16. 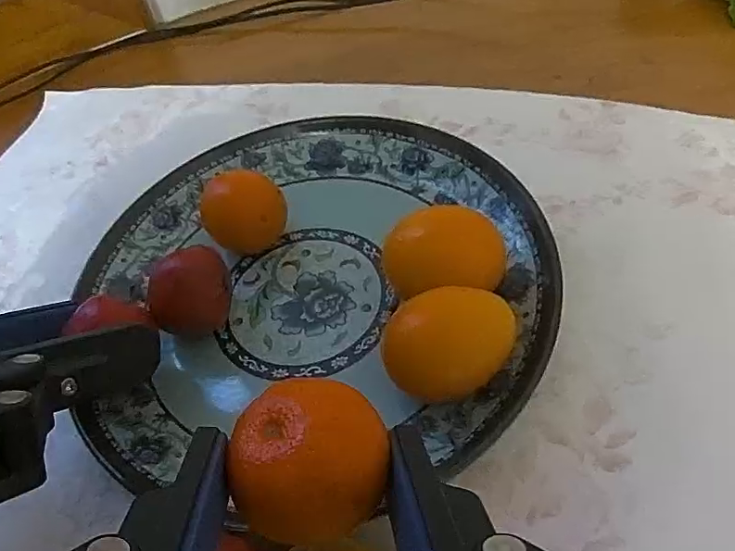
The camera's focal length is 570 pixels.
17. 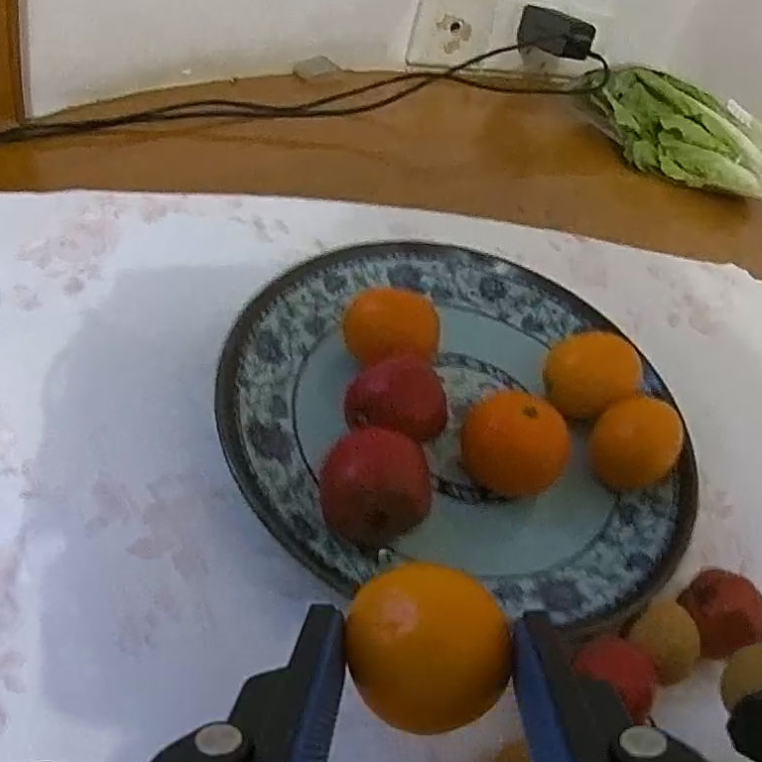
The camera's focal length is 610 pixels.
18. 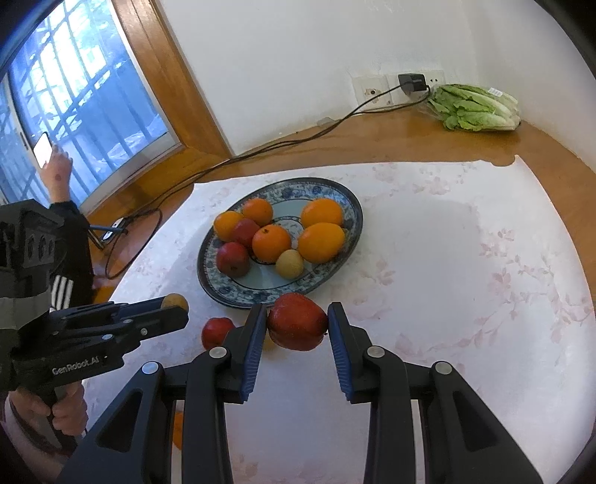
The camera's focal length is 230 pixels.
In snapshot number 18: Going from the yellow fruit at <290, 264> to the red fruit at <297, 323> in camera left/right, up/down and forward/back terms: 0.005m to the right, 0.025m down and 0.072m back.
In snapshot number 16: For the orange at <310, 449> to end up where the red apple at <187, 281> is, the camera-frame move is 0.041m to the left, 0.033m up and 0.083m forward.
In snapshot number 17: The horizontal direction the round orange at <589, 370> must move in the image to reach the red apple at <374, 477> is left.
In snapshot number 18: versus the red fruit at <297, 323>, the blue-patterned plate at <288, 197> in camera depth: farther
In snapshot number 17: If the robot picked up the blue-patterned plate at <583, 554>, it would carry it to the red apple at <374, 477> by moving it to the left in the frame.
